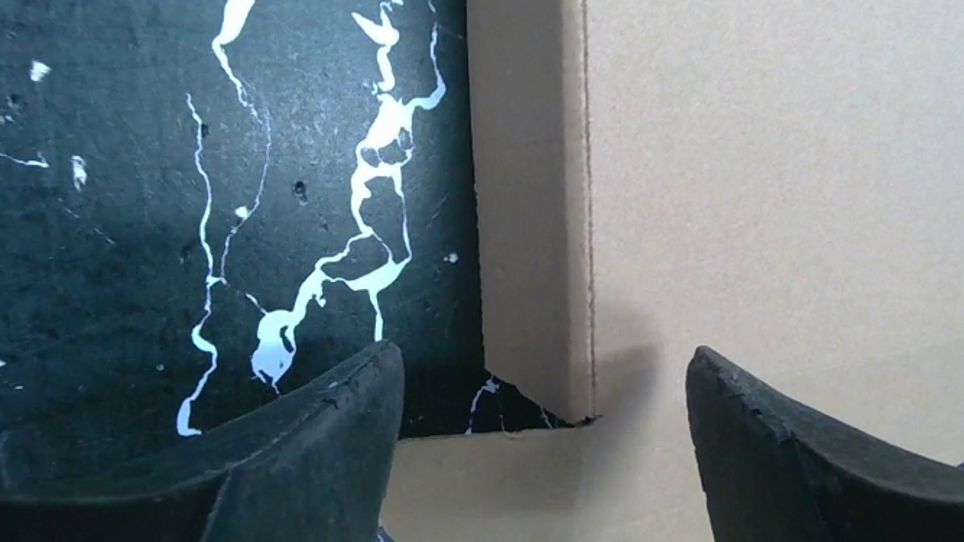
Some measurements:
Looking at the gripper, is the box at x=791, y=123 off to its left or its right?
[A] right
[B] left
A
